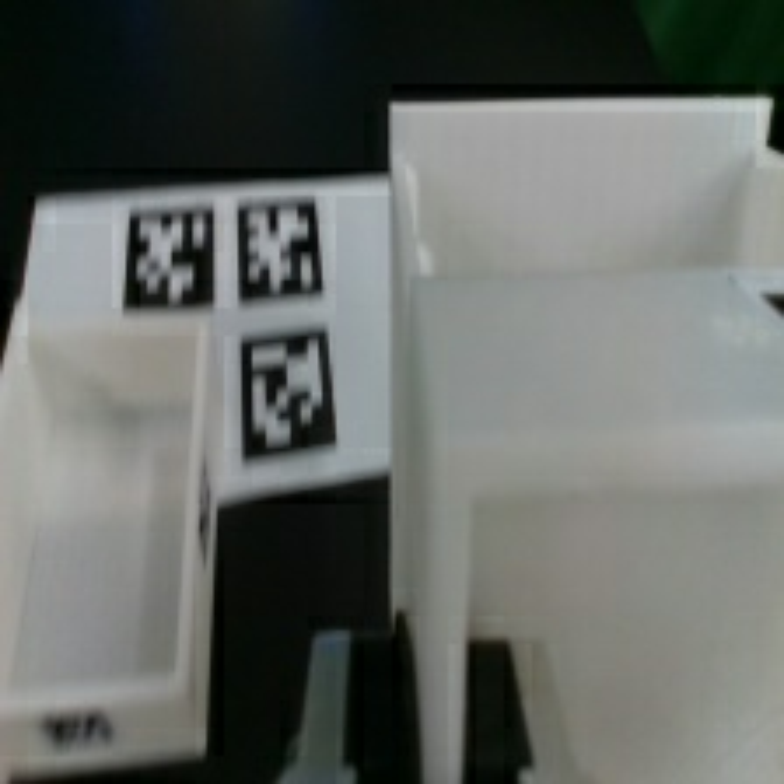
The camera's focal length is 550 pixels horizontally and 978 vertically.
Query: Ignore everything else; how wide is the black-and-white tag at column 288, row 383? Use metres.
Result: 0.047m
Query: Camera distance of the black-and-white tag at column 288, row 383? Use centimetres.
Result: 30.4cm
